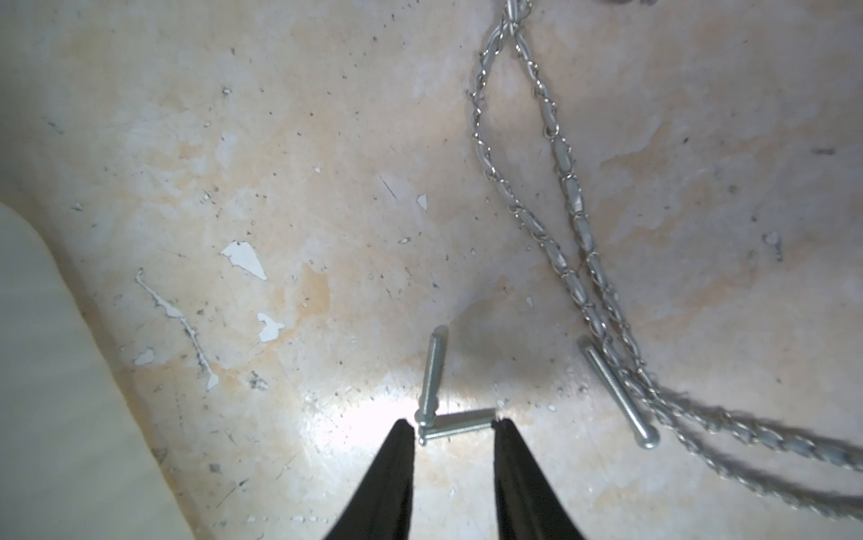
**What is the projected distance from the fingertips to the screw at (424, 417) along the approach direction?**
0.9 inches

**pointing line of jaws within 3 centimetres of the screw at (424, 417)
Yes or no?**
Yes

